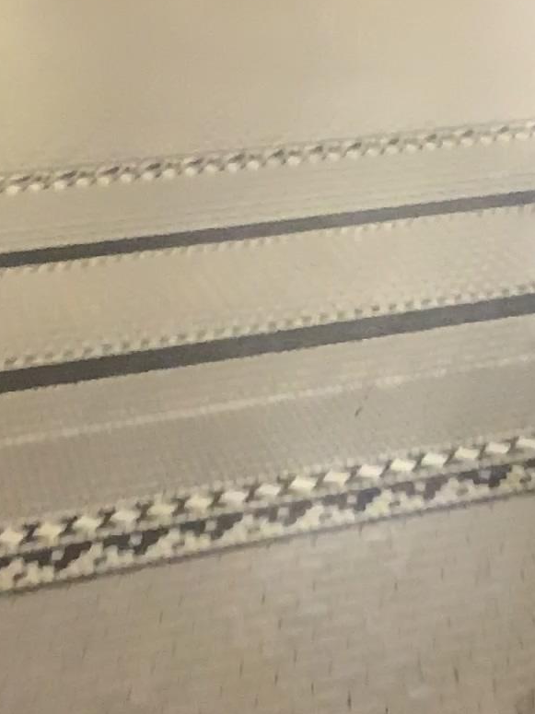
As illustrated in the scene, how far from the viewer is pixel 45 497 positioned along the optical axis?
257cm

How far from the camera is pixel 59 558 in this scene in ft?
7.85

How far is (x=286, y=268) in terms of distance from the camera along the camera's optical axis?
3.54 meters

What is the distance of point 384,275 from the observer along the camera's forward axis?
11.5 ft

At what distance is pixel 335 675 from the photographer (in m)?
2.06

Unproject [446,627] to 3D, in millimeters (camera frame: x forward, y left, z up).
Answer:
(2161, -262, -396)

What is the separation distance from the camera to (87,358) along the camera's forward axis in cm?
308

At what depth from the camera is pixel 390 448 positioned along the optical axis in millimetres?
2684

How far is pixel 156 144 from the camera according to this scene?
4.52 metres

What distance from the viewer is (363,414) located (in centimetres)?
282
